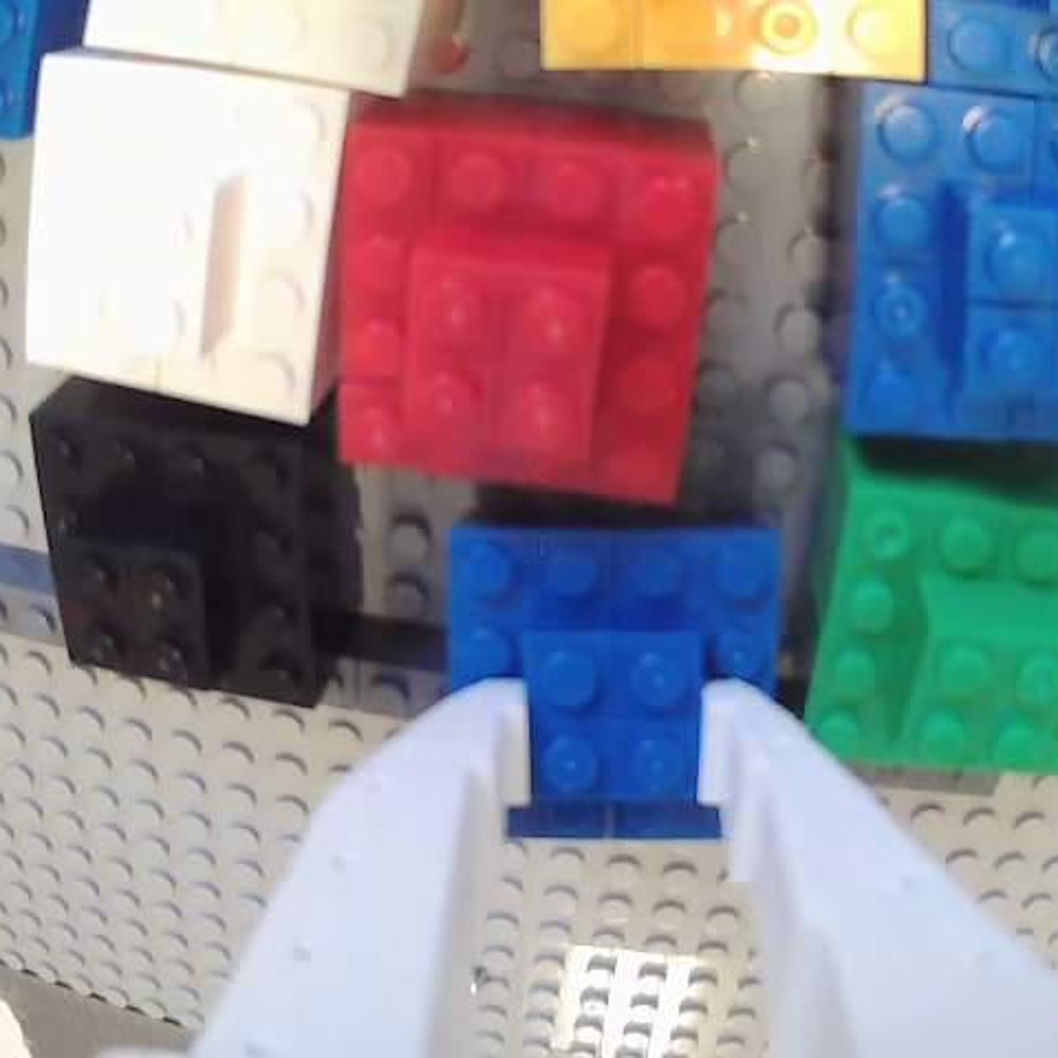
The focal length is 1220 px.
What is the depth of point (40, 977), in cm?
20.0
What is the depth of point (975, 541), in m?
0.110
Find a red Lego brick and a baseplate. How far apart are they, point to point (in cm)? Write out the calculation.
Red Lego brick: pixel (525, 241), depth ≈ 10.1 cm
Baseplate: pixel (89, 827), depth ≈ 17.6 cm
Offset in the image plane ≈ 11.0 cm
Depth offset = 17.6 - 10.1 = 7.5 cm
Straight-line distance = √(offset in the image plane² + depth offset²) = √(11.0² + 7.5²) = 13.3 cm
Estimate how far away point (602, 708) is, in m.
0.115
